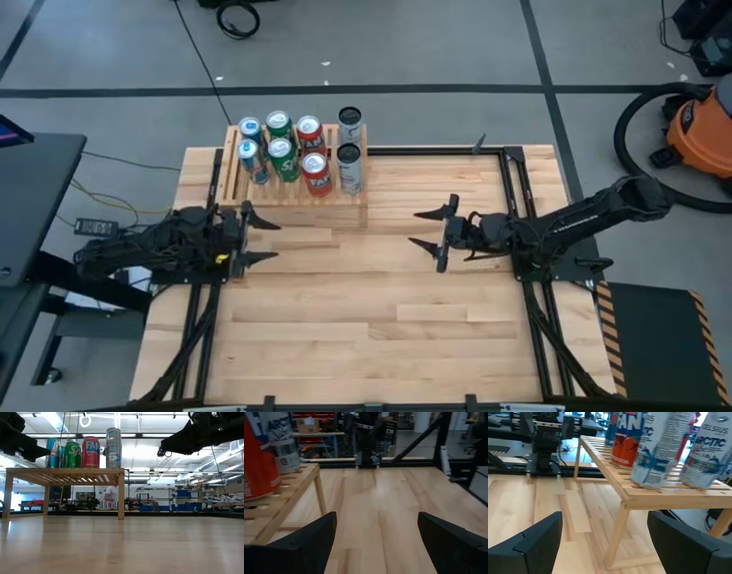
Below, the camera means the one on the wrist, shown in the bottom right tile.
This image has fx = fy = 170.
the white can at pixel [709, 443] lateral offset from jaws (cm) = 17.8 to the right
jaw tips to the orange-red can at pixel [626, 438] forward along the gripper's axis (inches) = 8.7
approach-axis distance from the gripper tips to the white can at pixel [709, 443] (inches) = 7.0
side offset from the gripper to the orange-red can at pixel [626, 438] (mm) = 54 to the right
